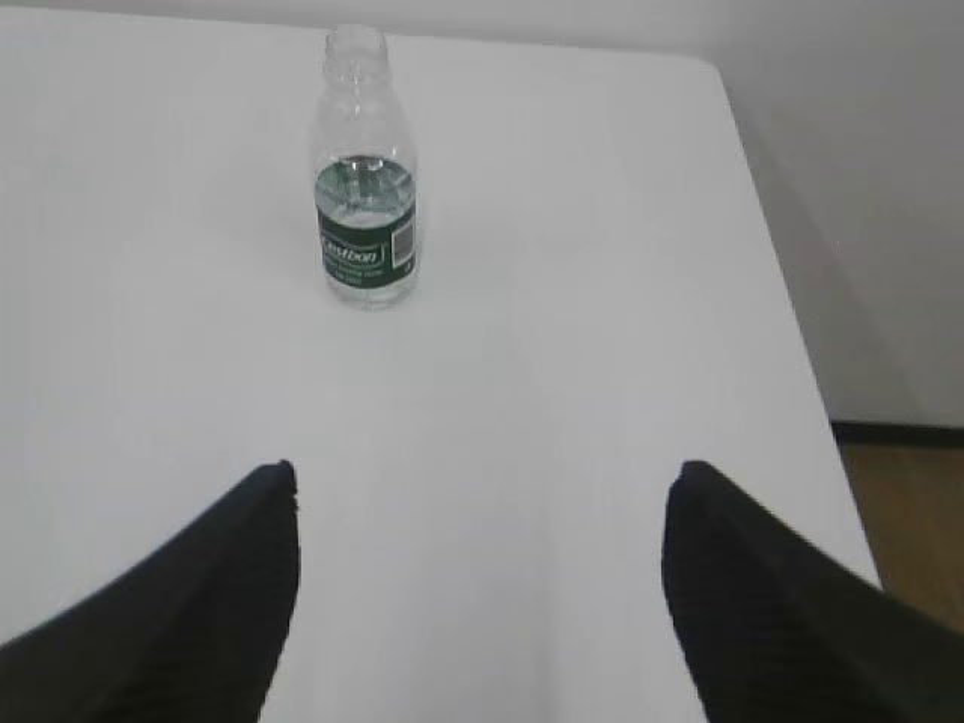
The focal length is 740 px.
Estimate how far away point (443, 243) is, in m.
0.495
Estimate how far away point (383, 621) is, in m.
0.345
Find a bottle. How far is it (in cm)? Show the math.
Pixel: (363, 146)
Edge pixels: (312, 170), (415, 165)
Size in the image = √((415 - 312)² + (170 - 165)²) = 103 px
Actual size ≈ 5.3 cm
Depth = focal length × actual size / size in the image = 740 × 5.3 / 103 = 38.1 cm
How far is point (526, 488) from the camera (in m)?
0.389
